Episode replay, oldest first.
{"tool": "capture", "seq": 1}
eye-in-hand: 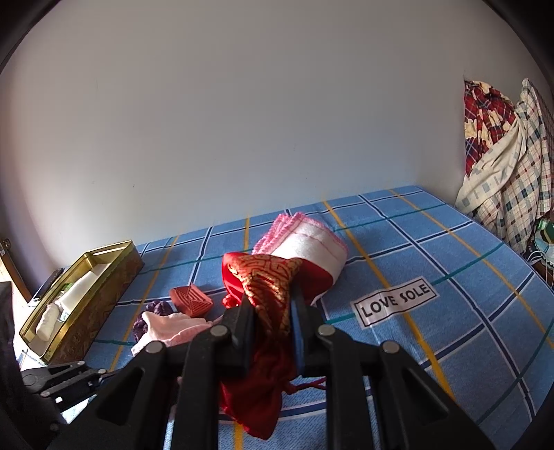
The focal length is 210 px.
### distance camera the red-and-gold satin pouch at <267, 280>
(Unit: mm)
105

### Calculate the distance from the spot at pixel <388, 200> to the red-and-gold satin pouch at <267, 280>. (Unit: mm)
361

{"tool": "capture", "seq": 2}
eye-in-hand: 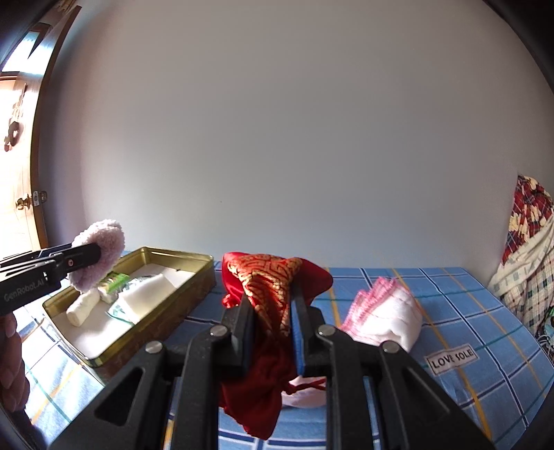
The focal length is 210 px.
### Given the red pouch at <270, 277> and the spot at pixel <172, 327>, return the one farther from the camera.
spot at pixel <172, 327>

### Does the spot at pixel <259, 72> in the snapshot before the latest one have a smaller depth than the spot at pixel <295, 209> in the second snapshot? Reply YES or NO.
YES

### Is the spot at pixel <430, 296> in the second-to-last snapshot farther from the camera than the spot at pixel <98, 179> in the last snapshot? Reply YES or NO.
NO

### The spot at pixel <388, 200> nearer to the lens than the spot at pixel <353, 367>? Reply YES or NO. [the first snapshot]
NO

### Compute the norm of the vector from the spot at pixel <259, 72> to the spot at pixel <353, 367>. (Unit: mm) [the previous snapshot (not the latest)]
417

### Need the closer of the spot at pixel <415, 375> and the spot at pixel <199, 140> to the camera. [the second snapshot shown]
spot at pixel <415, 375>

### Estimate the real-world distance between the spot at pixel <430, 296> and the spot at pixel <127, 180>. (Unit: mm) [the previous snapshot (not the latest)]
542

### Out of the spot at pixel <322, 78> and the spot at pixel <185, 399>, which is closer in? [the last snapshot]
spot at pixel <185, 399>

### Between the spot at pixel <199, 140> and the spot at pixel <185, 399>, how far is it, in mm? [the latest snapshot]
455

